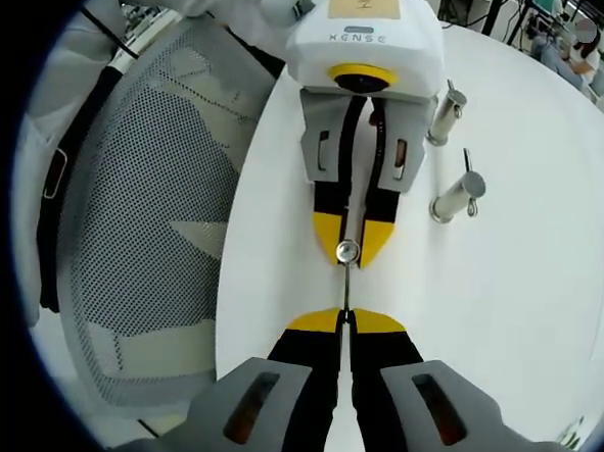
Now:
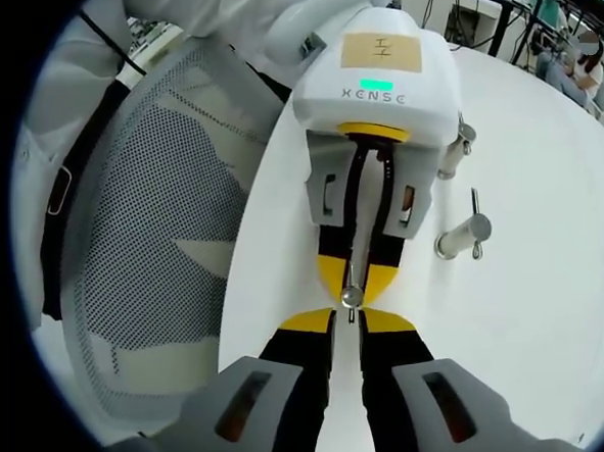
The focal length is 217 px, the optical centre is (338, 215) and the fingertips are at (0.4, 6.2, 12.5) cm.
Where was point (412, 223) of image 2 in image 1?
[406, 177]
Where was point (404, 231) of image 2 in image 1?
[398, 184]
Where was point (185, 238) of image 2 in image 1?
[179, 217]
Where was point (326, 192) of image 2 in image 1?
[320, 149]
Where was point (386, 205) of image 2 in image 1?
[380, 158]
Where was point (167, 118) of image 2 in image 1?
[161, 100]
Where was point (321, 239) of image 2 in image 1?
[316, 196]
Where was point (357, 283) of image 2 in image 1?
[354, 240]
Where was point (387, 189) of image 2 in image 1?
[380, 143]
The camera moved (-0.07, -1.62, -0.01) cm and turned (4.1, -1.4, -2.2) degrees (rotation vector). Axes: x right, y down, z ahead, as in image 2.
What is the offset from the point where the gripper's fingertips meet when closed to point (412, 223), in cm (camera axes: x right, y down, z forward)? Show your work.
In image 1: (406, 177)
Lens distortion: small
Without the rotation = (406, 177) rotated by (-4.1, 1.4, 2.2) degrees = (412, 195)
Shift in y = 195 − 223 = -28 px
Pixels from centre = 195 − 215 = -20 px
Depth = (focal length × move down − pixels from centre × move ahead) ÷ shift = (217 × (-1.62) − (-20) × (-0.01)) ÷ (-28) = (-351.54 − 0.2) ÷ (-28) = -351.74 ÷ (-28) = 12.6 cm
Right of the camera ≈ 4.5 cm
Down from the camera ≈ 0.5 cm
Offset = (right, down, depth) − fingertips = (4.5, 0.5, 12.6) − (0.4, 6.2, 12.5) = (4.1, -5.7, 0.1) cm
Between the fingers? no
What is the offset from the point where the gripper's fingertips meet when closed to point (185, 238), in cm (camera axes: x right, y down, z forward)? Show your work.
In image 1: (179, 217)
Lens distortion: too large to triangulate
Depth by eye ≈ 19.6 cm
Right of the camera ≈ -17.0 cm
Down from the camera ≈ 2.6 cm
Offset = (right, down, depth) − fingertips = (-17.0, 2.6, 19.6) − (0.4, 6.2, 12.5) = (-17.4, -3.6, 7.1) cm
Between the fingers? no
